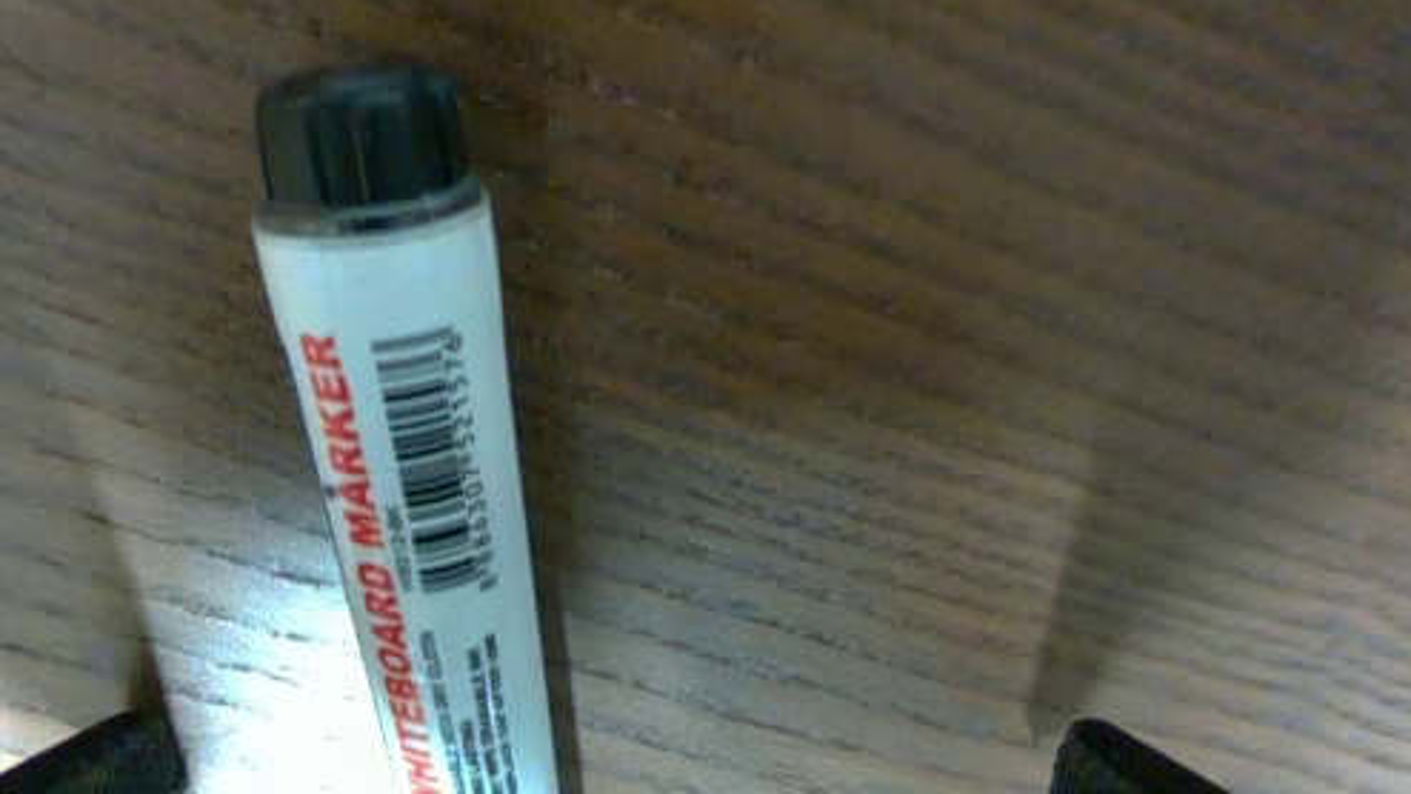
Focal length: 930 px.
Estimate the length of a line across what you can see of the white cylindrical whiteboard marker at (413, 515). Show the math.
Actual size ~ 1.4 cm
Edge pixels: (332, 525), (522, 503)
Size in the image = sqrt((522 - 332)**2 + (525 - 503)**2) = 191 px
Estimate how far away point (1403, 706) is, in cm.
10.2
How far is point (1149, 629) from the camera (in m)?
0.096
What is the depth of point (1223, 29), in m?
0.069
